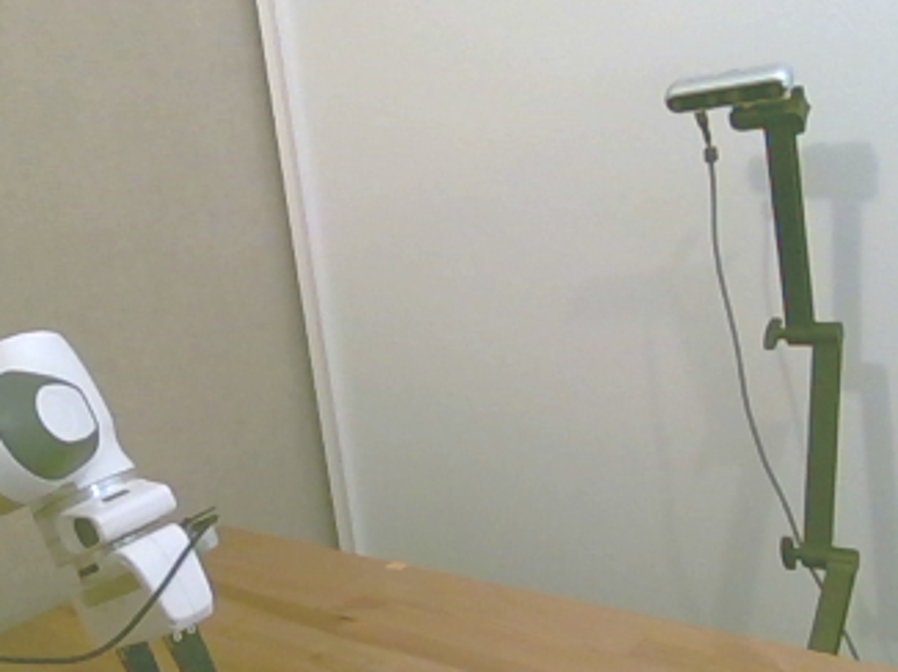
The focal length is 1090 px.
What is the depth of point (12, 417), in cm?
72.8
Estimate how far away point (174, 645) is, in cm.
79.9
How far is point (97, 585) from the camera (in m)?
0.868
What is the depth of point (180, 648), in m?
0.801
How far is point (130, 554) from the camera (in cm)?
76.9
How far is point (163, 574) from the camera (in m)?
0.771
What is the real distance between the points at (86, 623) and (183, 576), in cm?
18.4
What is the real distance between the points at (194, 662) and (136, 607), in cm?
6.0
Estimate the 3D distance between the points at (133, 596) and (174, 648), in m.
0.050
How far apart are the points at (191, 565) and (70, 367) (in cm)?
18.7
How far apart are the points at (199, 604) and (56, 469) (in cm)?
13.9
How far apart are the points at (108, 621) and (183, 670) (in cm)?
10.0
